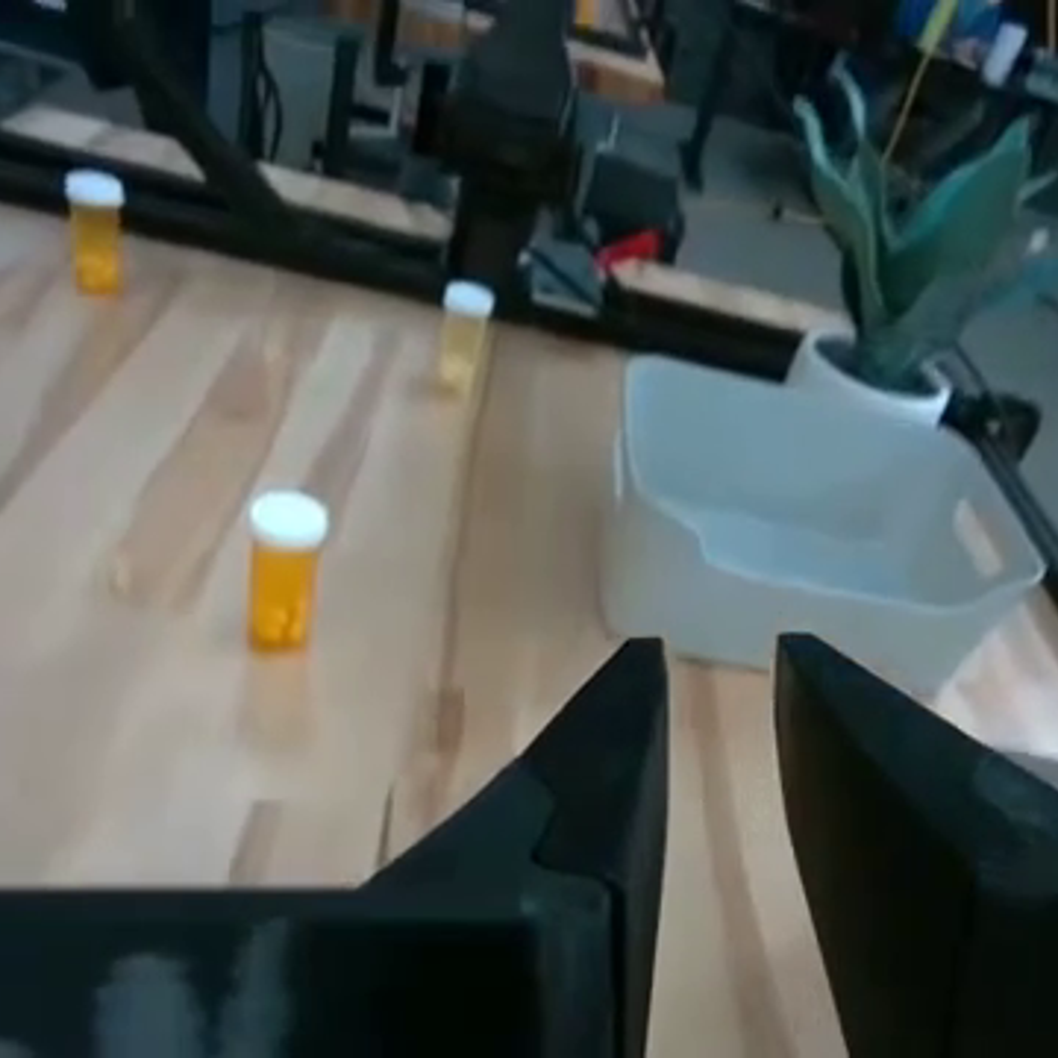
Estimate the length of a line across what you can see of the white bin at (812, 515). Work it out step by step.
Actual span ≈ 18.4 cm
Opposite edges: (616, 493), (1028, 590)
Apparent span = √((1028 - 616)² + (590 - 493)²) = 423 px
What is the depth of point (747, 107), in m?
3.757
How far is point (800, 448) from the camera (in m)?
0.517
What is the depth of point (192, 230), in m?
0.607
